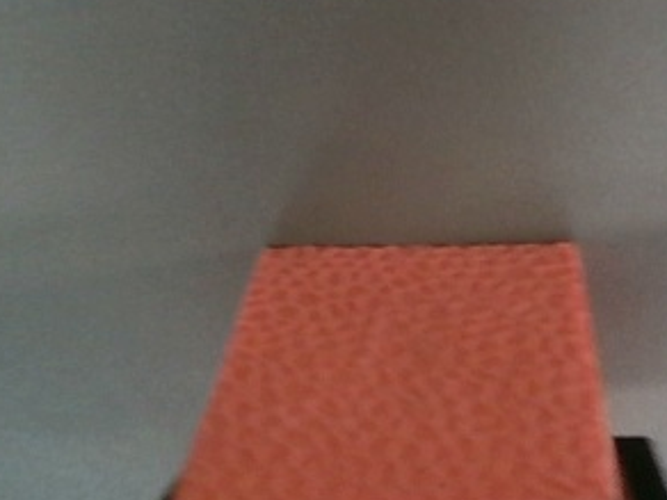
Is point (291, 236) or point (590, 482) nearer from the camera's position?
point (590, 482)

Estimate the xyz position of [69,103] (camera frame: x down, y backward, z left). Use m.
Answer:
(-0.026, -0.164, 0.046)

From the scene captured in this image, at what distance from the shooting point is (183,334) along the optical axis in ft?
0.633

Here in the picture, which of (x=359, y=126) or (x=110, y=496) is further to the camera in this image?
(x=110, y=496)

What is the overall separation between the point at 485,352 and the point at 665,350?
0.058 metres

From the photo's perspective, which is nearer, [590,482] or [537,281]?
[590,482]

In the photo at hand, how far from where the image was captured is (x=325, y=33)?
5.86 inches

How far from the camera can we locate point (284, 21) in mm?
149

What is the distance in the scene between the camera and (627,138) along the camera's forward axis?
5.96 inches

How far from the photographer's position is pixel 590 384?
133 millimetres

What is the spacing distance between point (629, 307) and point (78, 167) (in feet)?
0.358

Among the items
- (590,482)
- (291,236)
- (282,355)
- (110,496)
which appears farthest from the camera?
(110,496)

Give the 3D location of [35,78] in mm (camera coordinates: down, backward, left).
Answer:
(-30, -162, 51)

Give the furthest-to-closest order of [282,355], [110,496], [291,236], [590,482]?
1. [110,496]
2. [291,236]
3. [282,355]
4. [590,482]

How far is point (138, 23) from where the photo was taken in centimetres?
15.3

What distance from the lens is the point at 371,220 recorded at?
0.170 meters

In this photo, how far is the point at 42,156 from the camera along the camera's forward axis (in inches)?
6.75

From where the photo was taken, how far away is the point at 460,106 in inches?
6.02

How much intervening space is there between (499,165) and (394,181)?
0.020 m

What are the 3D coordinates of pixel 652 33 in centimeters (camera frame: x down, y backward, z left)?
(-3.6, -13.9, -5.3)

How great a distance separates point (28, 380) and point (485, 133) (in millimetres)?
115

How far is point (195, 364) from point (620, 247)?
0.303ft

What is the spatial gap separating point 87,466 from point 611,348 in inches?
4.82
